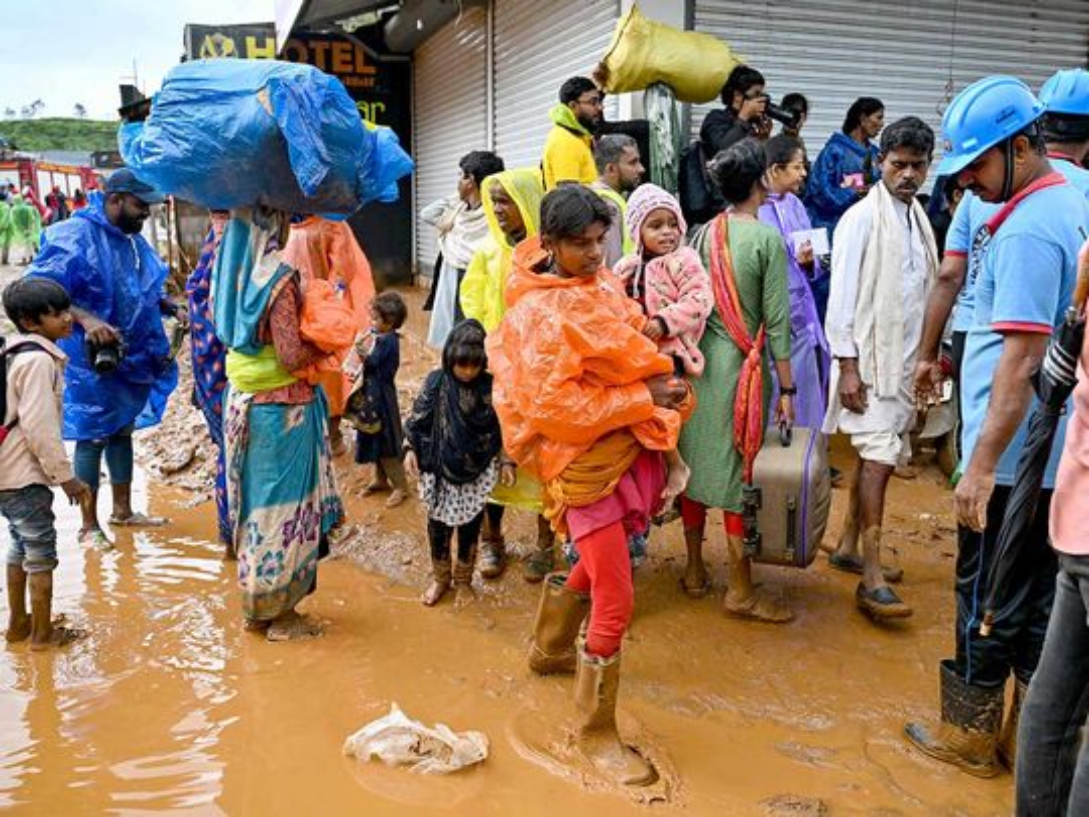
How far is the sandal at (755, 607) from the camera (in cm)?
397.1
